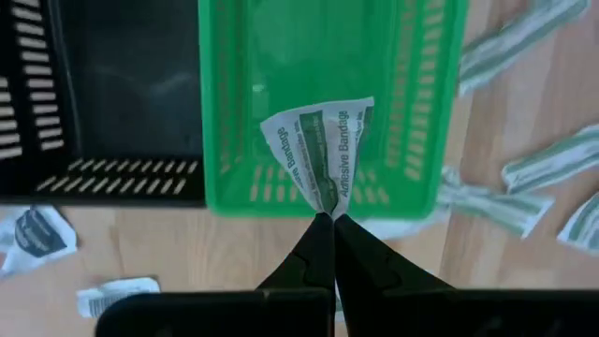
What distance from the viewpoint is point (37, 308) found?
0.219 m

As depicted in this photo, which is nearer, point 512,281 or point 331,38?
point 331,38

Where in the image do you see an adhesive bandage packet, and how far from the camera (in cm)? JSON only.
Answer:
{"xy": [318, 153], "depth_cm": 11.1}

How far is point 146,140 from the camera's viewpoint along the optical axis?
18.6 cm

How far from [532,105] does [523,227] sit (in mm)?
85

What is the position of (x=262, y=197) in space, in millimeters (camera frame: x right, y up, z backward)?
(-20, -14, -157)

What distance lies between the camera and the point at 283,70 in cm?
18.0

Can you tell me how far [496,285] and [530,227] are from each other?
53 millimetres

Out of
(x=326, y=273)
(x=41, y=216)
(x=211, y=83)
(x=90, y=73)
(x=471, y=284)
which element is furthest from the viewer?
(x=471, y=284)

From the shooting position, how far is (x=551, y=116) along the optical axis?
0.197 meters

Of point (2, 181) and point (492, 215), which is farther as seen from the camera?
point (492, 215)

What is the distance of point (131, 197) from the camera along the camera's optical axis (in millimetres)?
148

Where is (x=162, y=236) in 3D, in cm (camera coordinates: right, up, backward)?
(-9.6, -4.5, -20.7)

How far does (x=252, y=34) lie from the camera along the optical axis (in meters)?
0.173

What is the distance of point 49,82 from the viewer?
16.6 cm

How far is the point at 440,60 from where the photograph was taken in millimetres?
137

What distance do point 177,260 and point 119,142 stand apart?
0.089m

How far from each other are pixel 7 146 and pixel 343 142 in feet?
0.540
